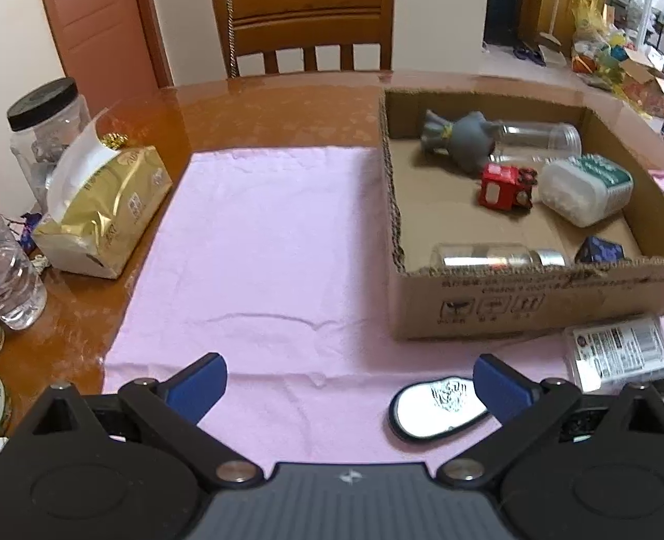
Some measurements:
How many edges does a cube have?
A cube has 12 edges.
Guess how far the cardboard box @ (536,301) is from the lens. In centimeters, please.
22
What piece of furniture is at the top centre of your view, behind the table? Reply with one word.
Chair
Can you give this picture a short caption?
Gripper over a cluttered dining table
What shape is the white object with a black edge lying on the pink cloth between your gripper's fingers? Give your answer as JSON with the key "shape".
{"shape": "oval"}
